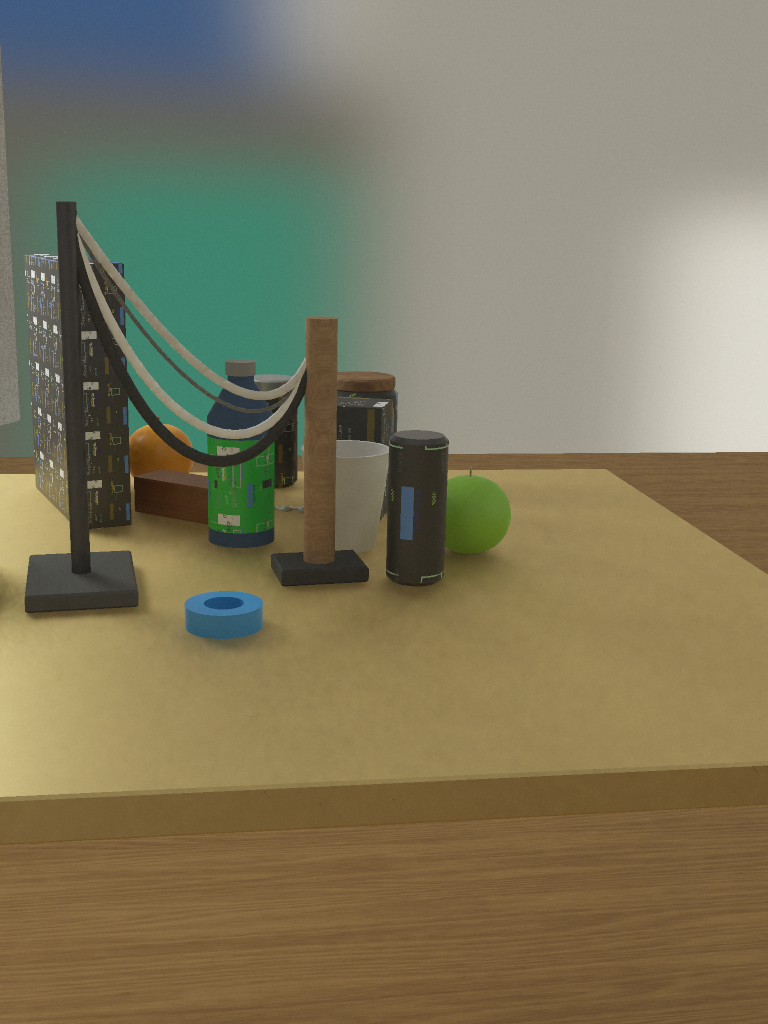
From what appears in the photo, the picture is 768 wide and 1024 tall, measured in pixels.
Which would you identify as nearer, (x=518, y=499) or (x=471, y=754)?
(x=471, y=754)

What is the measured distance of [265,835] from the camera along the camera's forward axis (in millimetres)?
2262

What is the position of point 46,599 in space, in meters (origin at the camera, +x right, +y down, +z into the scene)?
(-0.276, 0.072, 0.972)

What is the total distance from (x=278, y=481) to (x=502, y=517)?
1.206 feet

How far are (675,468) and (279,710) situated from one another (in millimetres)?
5112

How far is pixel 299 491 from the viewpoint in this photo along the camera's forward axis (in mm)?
1416

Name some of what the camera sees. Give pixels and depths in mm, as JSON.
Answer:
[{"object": "bottle", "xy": [246, 482], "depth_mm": 1158}]

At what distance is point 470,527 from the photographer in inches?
44.60

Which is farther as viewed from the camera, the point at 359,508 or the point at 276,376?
the point at 276,376

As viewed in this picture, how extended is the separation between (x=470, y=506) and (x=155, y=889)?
1.25 metres

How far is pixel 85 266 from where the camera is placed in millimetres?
972

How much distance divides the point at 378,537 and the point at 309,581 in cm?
17.8

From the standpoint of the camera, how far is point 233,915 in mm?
2004

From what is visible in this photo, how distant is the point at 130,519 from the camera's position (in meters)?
1.25

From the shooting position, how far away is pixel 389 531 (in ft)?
3.50

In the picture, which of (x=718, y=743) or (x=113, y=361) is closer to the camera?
(x=718, y=743)

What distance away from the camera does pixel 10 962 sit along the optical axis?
186.6 cm

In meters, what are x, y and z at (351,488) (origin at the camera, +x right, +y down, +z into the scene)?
(-0.031, -0.023, 1.139)
